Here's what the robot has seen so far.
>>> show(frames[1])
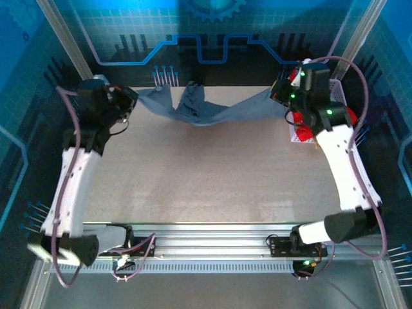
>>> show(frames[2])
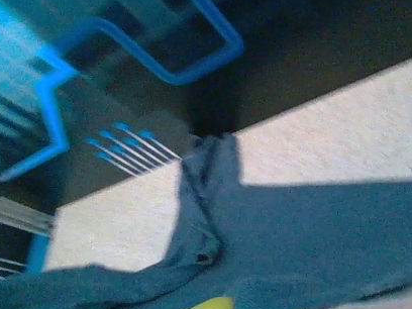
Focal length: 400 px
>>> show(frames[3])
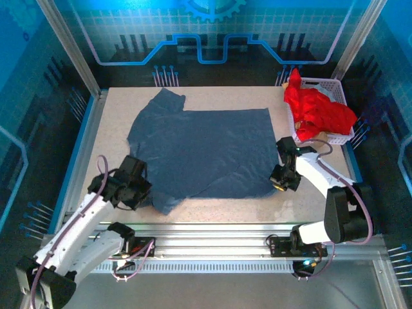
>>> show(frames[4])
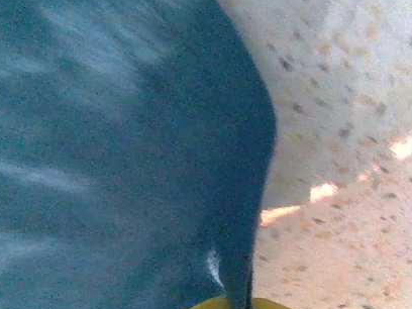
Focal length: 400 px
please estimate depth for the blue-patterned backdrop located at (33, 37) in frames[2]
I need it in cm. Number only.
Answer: 52.0
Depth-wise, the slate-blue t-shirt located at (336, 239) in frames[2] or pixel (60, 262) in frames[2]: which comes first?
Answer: slate-blue t-shirt located at (336, 239) in frames[2]
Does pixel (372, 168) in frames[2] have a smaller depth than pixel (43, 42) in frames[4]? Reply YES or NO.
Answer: NO
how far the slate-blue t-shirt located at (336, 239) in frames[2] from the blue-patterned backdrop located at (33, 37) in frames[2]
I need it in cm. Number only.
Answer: 45.4
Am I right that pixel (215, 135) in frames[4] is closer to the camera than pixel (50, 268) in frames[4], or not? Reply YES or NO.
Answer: YES
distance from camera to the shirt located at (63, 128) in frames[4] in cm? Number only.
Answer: 11.8
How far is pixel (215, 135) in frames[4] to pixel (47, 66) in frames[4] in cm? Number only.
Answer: 4.9
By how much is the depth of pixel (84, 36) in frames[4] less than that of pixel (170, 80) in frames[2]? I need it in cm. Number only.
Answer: 46.7
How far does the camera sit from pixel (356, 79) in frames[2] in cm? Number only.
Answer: 55.1
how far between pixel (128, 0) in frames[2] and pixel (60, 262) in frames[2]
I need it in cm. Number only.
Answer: 56.9
